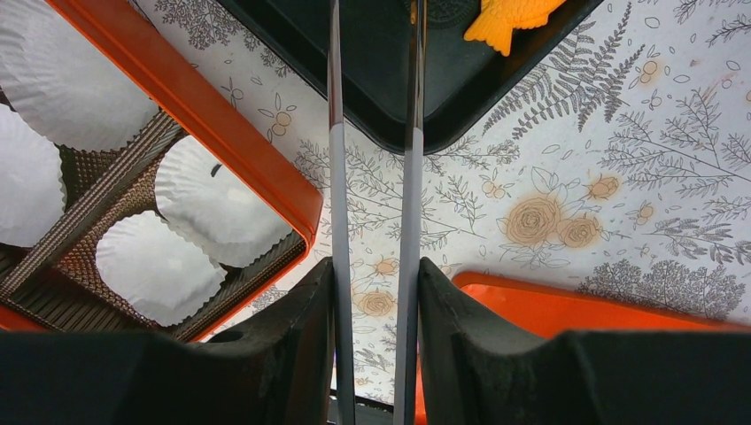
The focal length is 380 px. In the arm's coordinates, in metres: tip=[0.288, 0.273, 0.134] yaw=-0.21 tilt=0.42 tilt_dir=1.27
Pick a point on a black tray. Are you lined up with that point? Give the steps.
Black tray: at (470, 77)
Going straight down, the gripper lands at: (371, 159)
Offset right in the image ≈ 0.063 m
Offset up in the image ≈ 0.054 m
Image right, in the arm's axes = (cos(yaw), sin(yaw)) = (cos(-0.21), sin(-0.21)) = (0.978, -0.208)
Image up, in the arm's axes = (-sin(yaw), cos(yaw)) = (0.208, 0.978)
Move = offset right * image right + offset up * image up = 0.063 * (0.978, -0.208) + 0.054 * (0.208, 0.978) = (0.073, 0.040) m
New position = tip + move = (0.288, 0.273) + (0.073, 0.040) = (0.361, 0.313) m
Distance to move = sqrt(0.073^2 + 0.040^2) = 0.083 m
Lined up (within 0.02 m)? 0.083 >= 0.02, so no
